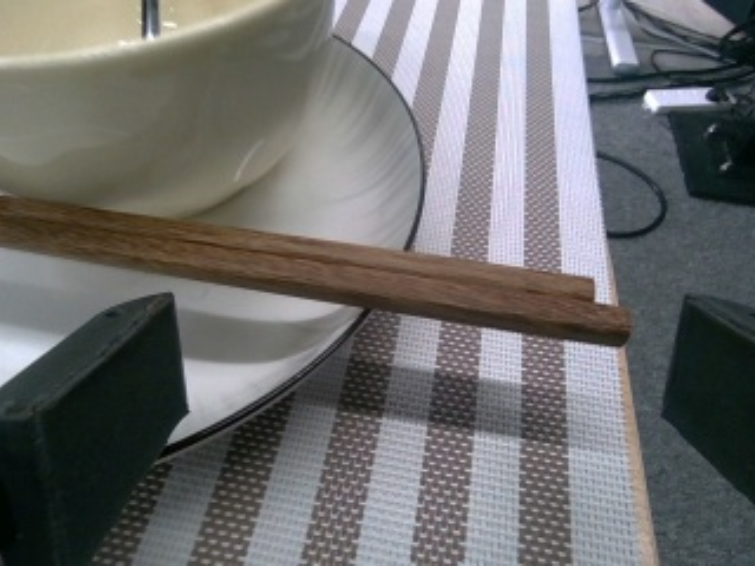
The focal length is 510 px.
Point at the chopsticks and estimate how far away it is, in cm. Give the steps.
Location: (267, 260)
Opposite edges: (249, 288), (258, 232)
Size in the image = sqrt((258 - 249)^2 + (288 - 232)^2) = 57 px
Physical size: about 1.3 cm
Distance = focal length * physical size / size in the image = 510 * 1.3 / 57 = 11.6 cm
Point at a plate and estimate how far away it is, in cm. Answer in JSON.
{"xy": [373, 142], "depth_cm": 16.1}
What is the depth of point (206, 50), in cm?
9.3
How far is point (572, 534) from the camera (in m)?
0.111
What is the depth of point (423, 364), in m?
0.136
